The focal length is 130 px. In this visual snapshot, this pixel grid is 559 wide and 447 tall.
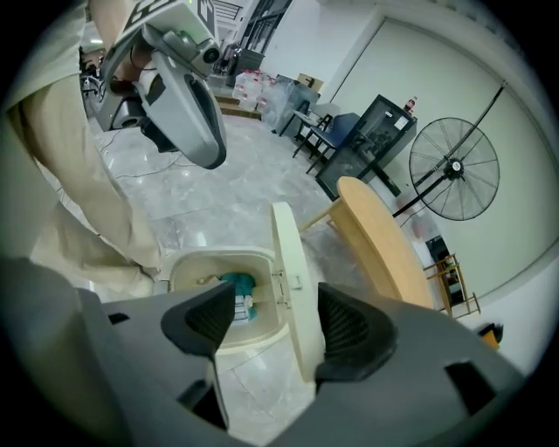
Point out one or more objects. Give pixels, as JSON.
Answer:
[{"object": "lid", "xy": [293, 271]}]

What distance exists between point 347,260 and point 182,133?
3.861 feet

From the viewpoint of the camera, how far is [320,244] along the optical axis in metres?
0.958

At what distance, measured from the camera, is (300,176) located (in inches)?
54.28

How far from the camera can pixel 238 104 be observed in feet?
5.780

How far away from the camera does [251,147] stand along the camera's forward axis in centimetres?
132.6

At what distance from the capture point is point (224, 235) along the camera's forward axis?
70.9cm

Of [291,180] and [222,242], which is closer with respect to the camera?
[222,242]

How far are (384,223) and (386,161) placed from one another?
2.763 ft

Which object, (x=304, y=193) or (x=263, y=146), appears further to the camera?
(x=263, y=146)

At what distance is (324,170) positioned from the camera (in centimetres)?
135.6

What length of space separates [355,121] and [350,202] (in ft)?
4.577

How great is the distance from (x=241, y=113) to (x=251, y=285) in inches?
93.79

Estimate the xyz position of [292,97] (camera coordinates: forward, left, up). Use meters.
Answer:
(1.382, -0.205, 1.642)

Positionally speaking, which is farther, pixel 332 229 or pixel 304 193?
pixel 304 193

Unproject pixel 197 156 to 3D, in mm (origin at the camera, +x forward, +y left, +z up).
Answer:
(88, 61, 49)

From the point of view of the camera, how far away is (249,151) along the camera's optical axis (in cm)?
126.6

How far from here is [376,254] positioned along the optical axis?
422 millimetres
